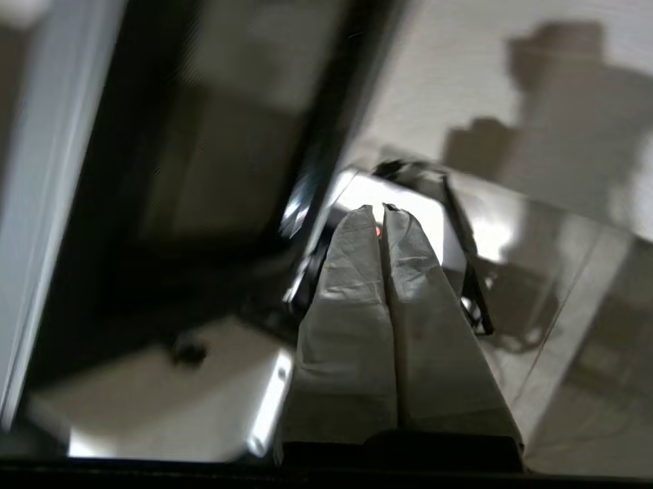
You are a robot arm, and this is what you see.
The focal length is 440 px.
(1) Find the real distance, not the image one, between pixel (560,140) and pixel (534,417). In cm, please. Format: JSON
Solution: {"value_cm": 102.8}
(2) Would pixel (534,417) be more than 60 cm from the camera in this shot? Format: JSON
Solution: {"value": true}
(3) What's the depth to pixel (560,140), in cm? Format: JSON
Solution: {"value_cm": 34.6}
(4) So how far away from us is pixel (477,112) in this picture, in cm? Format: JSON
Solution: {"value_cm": 36.5}
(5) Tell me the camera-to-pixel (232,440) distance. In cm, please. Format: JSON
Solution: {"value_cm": 47.6}
